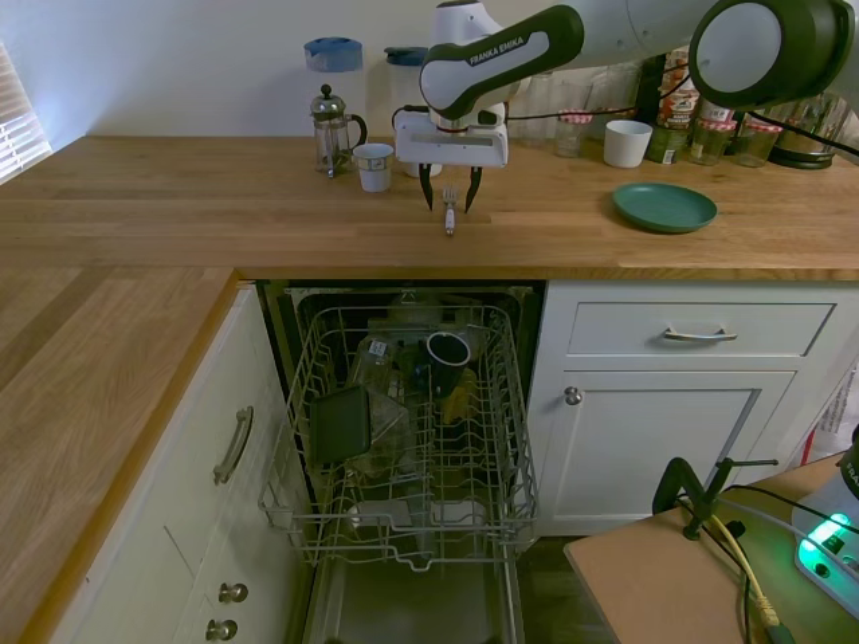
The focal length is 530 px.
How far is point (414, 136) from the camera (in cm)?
92.3
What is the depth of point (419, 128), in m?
0.91
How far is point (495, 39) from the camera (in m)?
0.65
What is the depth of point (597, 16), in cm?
58.2
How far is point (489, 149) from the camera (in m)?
0.92
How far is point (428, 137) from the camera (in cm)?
92.1
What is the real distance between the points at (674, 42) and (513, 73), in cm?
18.0
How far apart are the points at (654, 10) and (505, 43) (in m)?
0.17
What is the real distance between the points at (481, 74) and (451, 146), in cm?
24.6
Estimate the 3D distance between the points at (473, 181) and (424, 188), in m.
0.09
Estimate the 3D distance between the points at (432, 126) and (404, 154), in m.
0.07
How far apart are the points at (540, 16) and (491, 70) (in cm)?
8.5
